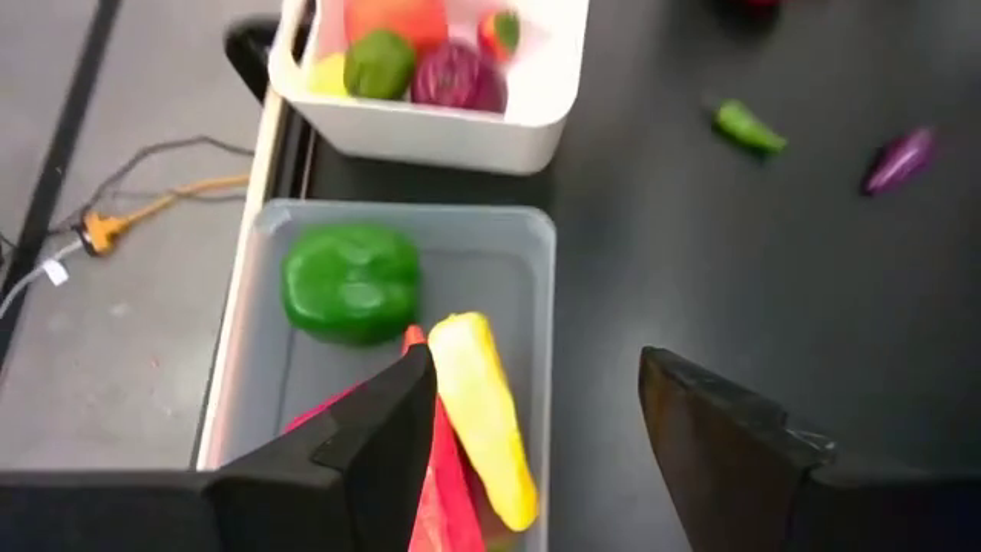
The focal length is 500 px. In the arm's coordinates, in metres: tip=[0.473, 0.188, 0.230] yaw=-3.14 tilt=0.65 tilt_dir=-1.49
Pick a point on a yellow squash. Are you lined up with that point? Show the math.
Yellow squash: at (483, 414)
Where the gripper would land if it went straight down: (534, 410)
Gap right in the picture ~ -0.028 m
Gap up in the picture ~ -0.004 m
Picture right, in the arm's axes = (cos(yaw), sin(yaw)) = (cos(-3.14), sin(-3.14)) = (-1.000, -0.002)
Picture up, in the arm's axes = (-sin(yaw), cos(yaw)) = (0.002, -1.000)
Move = gap right * picture right + gap up * picture up = -0.028 * (-1.000, -0.002) + (-0.004) * (0.002, -1.000) = (0.028, 0.004) m
Goal = tip + move = (0.473, 0.188) + (0.028, 0.004) = (0.501, 0.192) m
Distance to move = sqrt(0.028**2 + 0.004**2) = 0.028 m
Lined up (within 0.02 m)? 0.028 >= 0.02, so no
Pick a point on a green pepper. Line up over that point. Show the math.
Green pepper: at (351, 282)
Where the gripper would land if it went straight down: (534, 410)
Gap right in the picture ~ -0.103 m
Gap up in the picture ~ 0.069 m
Picture right, in the arm's axes = (cos(yaw), sin(yaw)) = (cos(-3.14), sin(-3.14)) = (-1.000, -0.002)
Picture up, in the arm's axes = (-sin(yaw), cos(yaw)) = (0.002, -1.000)
Move = gap right * picture right + gap up * picture up = -0.103 * (-1.000, -0.002) + 0.069 * (0.002, -1.000) = (0.103, -0.069) m
Goal = tip + move = (0.473, 0.188) + (0.103, -0.069) = (0.576, 0.119) m
Distance to move = sqrt(0.103**2 + (-0.069)**2) = 0.124 m
Already lined up (within 0.02 m)? 0.124 >= 0.02, so no
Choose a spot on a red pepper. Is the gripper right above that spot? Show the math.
Red pepper: at (442, 489)
Where the gripper would land if it went straight down: (534, 410)
Gap right in the picture ~ -0.050 m
Gap up in the picture ~ -0.042 m
Picture right, in the arm's axes = (cos(yaw), sin(yaw)) = (cos(-3.14), sin(-3.14)) = (-1.000, -0.002)
Picture up, in the arm's axes = (-sin(yaw), cos(yaw)) = (0.002, -1.000)
Move = gap right * picture right + gap up * picture up = -0.050 * (-1.000, -0.002) + (-0.042) * (0.002, -1.000) = (0.050, 0.042) m
Goal = tip + move = (0.473, 0.188) + (0.050, 0.042) = (0.523, 0.230) m
Distance to move = sqrt(0.050**2 + 0.042**2) = 0.065 m
Lined up (within 0.02 m)? 0.065 >= 0.02, so no
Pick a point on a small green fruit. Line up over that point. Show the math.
Small green fruit: at (377, 62)
Where the gripper would land if it went straight down: (534, 410)
Gap right in the picture ~ -0.092 m
Gap up in the picture ~ 0.205 m
Picture right, in the arm's axes = (cos(yaw), sin(yaw)) = (cos(-3.14), sin(-3.14)) = (-1.000, -0.002)
Picture up, in the arm's axes = (-sin(yaw), cos(yaw)) = (0.002, -1.000)
Move = gap right * picture right + gap up * picture up = -0.092 * (-1.000, -0.002) + 0.205 * (0.002, -1.000) = (0.092, -0.205) m
Goal = tip + move = (0.473, 0.188) + (0.092, -0.205) = (0.565, -0.017) m
Distance to move = sqrt(0.092**2 + (-0.205)**2) = 0.225 m
Already lined up (within 0.02 m)? 0.225 >= 0.02, so no
